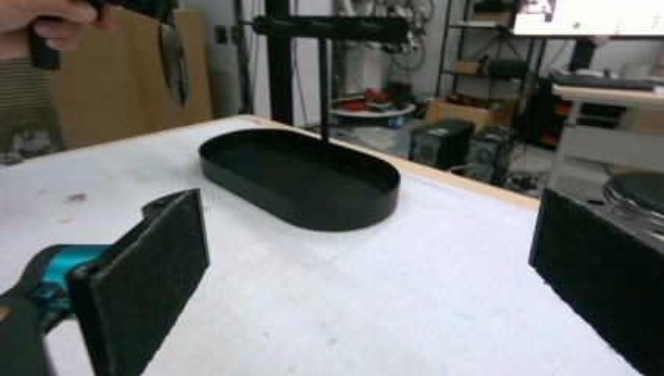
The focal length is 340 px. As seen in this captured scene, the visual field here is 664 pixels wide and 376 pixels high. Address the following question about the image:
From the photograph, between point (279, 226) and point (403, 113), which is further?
point (403, 113)

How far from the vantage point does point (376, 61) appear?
307.8cm

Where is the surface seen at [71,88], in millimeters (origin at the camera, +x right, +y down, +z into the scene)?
(-1231, -467, 1595)

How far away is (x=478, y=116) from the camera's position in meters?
2.326

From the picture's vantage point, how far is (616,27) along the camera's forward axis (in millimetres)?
1270

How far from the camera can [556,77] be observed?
1.258 meters

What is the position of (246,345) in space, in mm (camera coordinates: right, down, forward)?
(-55, 102, 218)

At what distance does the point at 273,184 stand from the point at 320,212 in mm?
125

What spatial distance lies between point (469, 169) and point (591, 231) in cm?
176.1

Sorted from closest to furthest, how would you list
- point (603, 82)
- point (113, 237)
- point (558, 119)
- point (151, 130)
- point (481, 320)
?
point (481, 320) → point (113, 237) → point (603, 82) → point (151, 130) → point (558, 119)

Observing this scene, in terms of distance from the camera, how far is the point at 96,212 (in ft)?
1.199

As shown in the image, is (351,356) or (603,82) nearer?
(351,356)

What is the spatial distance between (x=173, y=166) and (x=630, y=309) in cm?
50.8

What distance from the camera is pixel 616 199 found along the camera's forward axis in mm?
890

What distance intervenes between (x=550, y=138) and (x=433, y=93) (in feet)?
3.759

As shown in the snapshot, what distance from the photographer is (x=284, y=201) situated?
13.40 inches

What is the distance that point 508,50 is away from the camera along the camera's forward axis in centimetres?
282.3

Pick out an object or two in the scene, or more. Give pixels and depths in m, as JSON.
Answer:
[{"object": "black crossbar", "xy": [328, 27], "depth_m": 0.382}, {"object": "black oval tray", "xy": [345, 215], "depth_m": 0.330}]
